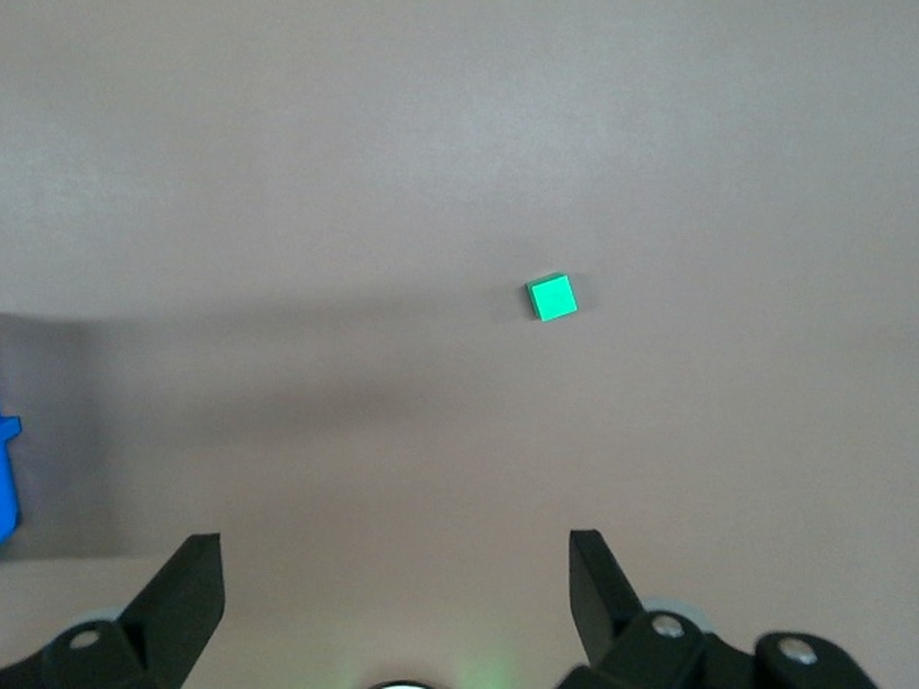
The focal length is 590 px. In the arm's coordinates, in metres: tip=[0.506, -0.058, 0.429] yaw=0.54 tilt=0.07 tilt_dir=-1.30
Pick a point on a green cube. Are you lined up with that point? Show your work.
Green cube: at (551, 294)
Where the gripper would land: (429, 304)
Gap right in the image ≈ 0.117 m
Gap up in the image ≈ 0.014 m
Image right, in the arm's axes = (cos(yaw), sin(yaw)) = (cos(0.54), sin(0.54)) = (0.858, 0.514)
Image up, in the arm's axes = (-sin(yaw), cos(yaw)) = (-0.514, 0.858)
Move = gap right * image right + gap up * image up = 0.117 * (0.858, 0.514) + 0.014 * (-0.514, 0.858) = (0.093, 0.072) m
New position = tip + move = (0.506, -0.058) + (0.093, 0.072) = (0.599, 0.014) m
Distance to move = sqrt(0.093^2 + 0.072^2) = 0.118 m
Lined up (within 0.02 m)? 0.118 >= 0.02, so no
